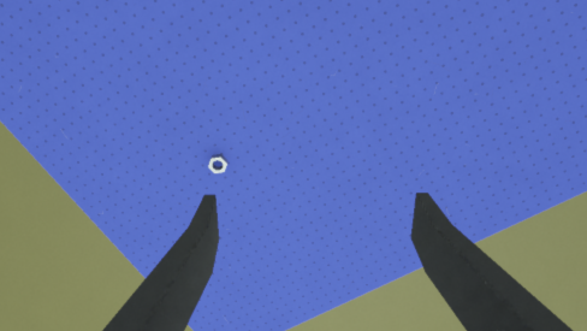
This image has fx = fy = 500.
which is nearer, the spot at (359, 267) or the spot at (86, 98) -> The spot at (86, 98)
distance the spot at (359, 267) and the nut at (218, 167)
Write numbers in words. -> One hundred fifty-one millimetres
Estimate the distance from the camera to the nut at (218, 167). Write numbers in words. -> Three hundred eighty-six millimetres
Quick check: how far is the spot at (349, 279) from the spot at (4, 261)? Write numbers in words. -> Three hundred one millimetres
How far away from the viewer does the spot at (4, 261) sit? Write numbers in words. -> Four hundred twenty-two millimetres
Range to the spot at (242, 68)? Write numbers in words. -> Three hundred fifty-five millimetres
What's the range from the camera to the spot at (514, 86)? Write numbers in words. -> Three hundred sixty-nine millimetres
